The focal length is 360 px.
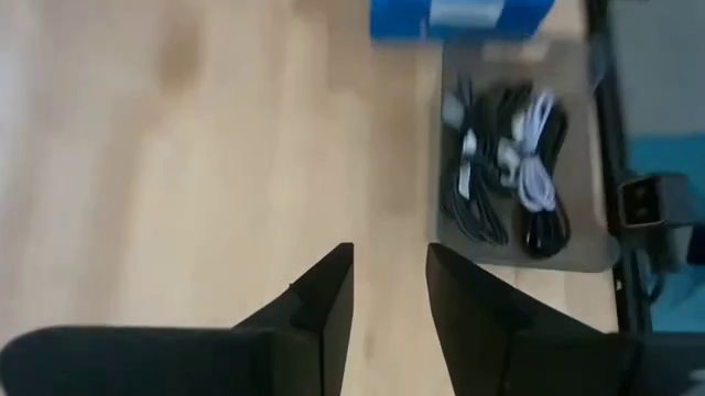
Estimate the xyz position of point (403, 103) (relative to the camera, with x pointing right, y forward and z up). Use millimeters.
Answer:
(49, 366, 100)

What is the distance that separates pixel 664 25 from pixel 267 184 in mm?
466

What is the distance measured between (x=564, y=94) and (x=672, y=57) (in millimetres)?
141

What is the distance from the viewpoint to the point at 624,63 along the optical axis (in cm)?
37.6

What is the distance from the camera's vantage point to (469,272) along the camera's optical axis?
0.085 meters

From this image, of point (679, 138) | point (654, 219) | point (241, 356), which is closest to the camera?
point (241, 356)

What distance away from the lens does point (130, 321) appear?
0.326 metres

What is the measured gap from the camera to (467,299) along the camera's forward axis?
73 millimetres

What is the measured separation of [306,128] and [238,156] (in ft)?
0.242

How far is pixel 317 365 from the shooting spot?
66 millimetres

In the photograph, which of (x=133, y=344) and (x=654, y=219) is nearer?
(x=133, y=344)

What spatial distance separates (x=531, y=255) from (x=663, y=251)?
106mm

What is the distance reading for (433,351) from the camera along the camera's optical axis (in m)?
0.328

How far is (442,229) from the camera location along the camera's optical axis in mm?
344

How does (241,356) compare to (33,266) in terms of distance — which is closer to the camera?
(241,356)

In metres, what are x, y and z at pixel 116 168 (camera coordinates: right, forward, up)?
(-0.239, 0.352, 0.032)

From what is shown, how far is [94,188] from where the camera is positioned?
348 mm
